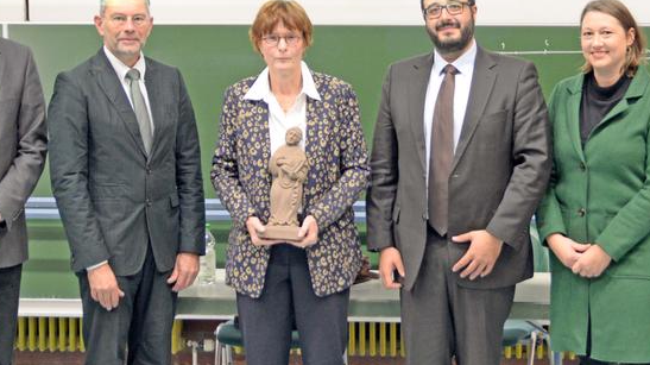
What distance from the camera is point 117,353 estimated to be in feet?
10.5

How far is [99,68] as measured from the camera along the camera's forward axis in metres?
3.23

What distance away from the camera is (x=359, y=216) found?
15.9 feet

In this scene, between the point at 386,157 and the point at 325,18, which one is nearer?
the point at 386,157

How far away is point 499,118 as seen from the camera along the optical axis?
302cm

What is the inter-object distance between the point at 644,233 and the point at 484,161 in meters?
0.52

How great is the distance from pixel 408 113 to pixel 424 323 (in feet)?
2.15

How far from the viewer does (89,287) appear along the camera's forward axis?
3.18 meters

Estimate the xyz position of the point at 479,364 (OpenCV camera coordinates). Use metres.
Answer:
(0.48, 0.56, 3.04)

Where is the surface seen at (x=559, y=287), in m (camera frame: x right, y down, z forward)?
(0.73, 0.33, 3.08)

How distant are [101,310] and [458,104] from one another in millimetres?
1304

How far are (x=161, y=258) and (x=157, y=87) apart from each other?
564mm

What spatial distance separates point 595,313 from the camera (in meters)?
2.97

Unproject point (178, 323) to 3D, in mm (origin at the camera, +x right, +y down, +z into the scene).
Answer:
(-758, 734, 5177)

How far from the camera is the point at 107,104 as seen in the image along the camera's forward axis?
3189 mm

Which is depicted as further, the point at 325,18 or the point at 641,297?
the point at 325,18

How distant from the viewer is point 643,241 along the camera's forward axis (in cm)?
295

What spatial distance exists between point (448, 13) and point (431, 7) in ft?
0.18

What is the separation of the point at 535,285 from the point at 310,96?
1052 millimetres

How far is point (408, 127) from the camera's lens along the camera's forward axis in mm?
3084

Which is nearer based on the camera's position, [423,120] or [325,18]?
[423,120]
